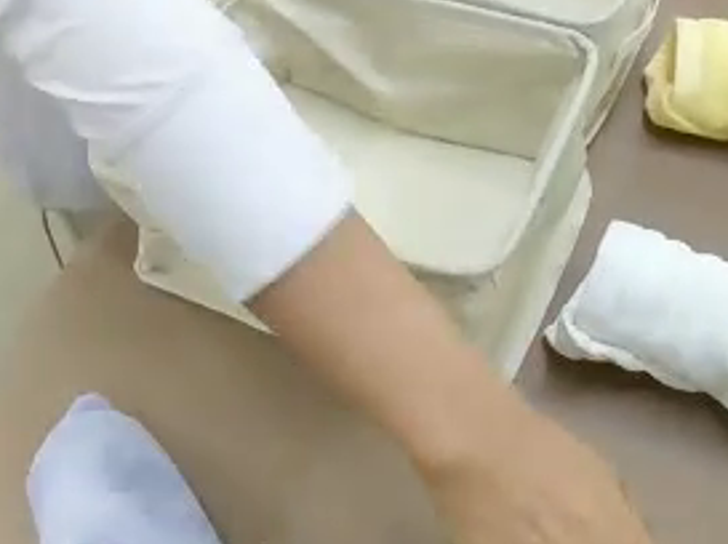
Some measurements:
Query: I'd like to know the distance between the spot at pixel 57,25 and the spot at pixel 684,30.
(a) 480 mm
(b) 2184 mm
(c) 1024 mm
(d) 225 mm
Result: (a) 480 mm
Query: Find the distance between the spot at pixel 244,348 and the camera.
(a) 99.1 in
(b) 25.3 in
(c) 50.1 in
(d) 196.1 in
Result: (b) 25.3 in
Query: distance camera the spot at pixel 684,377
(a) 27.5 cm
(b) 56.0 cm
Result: (b) 56.0 cm
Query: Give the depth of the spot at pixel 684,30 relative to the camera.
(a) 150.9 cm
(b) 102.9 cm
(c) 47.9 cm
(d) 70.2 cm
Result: (d) 70.2 cm
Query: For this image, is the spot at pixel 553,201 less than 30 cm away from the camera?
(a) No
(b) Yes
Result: (a) No
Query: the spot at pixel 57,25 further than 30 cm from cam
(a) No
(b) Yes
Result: (b) Yes
